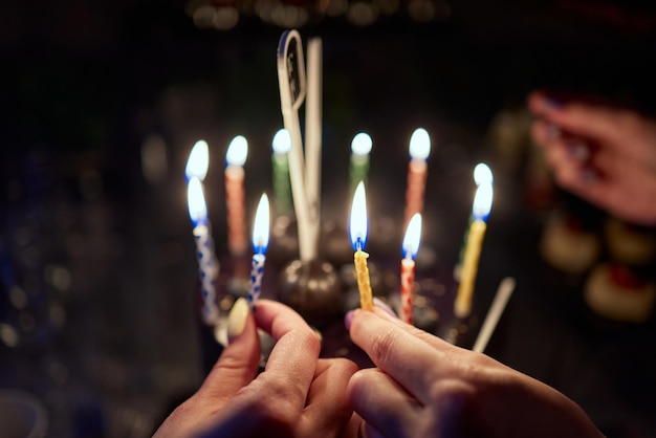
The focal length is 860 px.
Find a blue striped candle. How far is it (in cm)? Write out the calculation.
Location: (259, 249)
Edge pixels: (253, 306), (264, 194)
Apparent size = √((264 - 253)² + (306 - 194)²) = 113 px
Physical size ≈ 4.7 cm
Depth = focal length × physical size / apparent size = 860 × 4.7 / 113 = 35.8 cm
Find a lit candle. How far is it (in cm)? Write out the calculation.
Location: (203, 249)
Edge pixels: (194, 176), (213, 324)
Apparent size = √((213 - 194)² + (324 - 176)²) = 149 px
Physical size ≈ 6.8 cm
Depth = focal length × physical size / apparent size = 860 × 6.8 / 149 = 39.2 cm
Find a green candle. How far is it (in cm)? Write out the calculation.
Location: (281, 172)
Edge pixels: (280, 129), (283, 215)
Apparent size = √((283 - 280)² + (215 - 129)²) = 86 px
Physical size ≈ 4.9 cm
Depth = focal length × physical size / apparent size = 860 × 4.9 / 86 = 49.0 cm
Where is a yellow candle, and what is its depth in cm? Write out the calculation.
Location: (473, 249)
Edge pixels: (460, 316), (486, 182)
Apparent size = √((486 - 460)² + (316 - 182)²) = 136 px
Physical size ≈ 6.5 cm
Depth = focal length × physical size / apparent size = 860 × 6.5 / 136 = 41.1 cm
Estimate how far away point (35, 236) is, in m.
0.550
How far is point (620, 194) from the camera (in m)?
0.544
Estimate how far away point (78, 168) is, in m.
0.639
